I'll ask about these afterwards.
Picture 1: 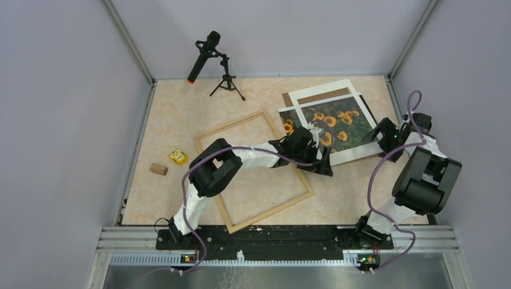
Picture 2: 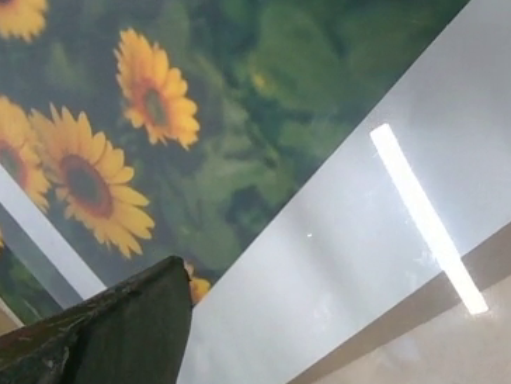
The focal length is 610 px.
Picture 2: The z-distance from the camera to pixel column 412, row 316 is 203 millimetres.
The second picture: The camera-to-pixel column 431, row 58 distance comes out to 160 millimetres.
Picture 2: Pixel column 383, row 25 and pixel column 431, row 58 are 17 millimetres apart.
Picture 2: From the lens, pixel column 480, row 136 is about 159 millimetres away.
